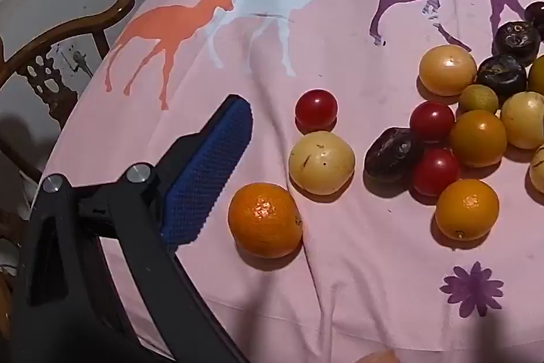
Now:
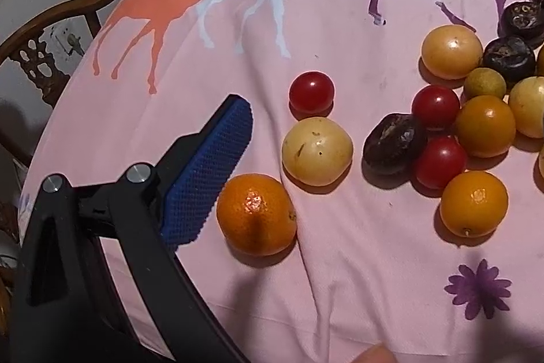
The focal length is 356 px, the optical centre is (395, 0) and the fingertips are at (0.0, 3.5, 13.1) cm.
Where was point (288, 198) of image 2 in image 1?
[295, 205]
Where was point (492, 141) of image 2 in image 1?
[485, 152]
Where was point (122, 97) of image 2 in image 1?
[133, 112]
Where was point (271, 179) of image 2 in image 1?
[278, 187]
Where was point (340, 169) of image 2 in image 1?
[343, 179]
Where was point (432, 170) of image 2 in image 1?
[428, 179]
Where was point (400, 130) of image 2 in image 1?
[398, 143]
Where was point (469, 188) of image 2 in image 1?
[462, 194]
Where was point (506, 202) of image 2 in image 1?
[497, 207]
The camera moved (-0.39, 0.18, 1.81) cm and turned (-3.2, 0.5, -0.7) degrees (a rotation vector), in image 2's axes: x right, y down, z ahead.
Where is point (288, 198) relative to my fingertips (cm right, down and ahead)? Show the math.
Same point in image 1: (295, 205)
Lens distortion: too large to triangulate
Estimated depth: about 16.2 cm
Right of the camera: about -5.7 cm
Down from the camera: about 10.6 cm
From the fingertips = (right, down, depth) - fingertips = (-5.7, 10.6, 16.2) - (0.0, 3.5, 13.1) = (-5.7, 7.1, 3.1) cm
Would the fingertips close on that exact spot? no
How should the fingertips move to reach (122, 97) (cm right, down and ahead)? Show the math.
Same point in image 1: (133, 112)
Lens distortion: too large to triangulate
Estimated depth: about 22.8 cm
Right of the camera: about -23.3 cm
Down from the camera: about 8.3 cm
From the fingertips = (right, down, depth) - fingertips = (-23.3, 8.3, 22.8) - (0.0, 3.5, 13.1) = (-23.3, 4.8, 9.7) cm
Would the fingertips close on that exact spot? no
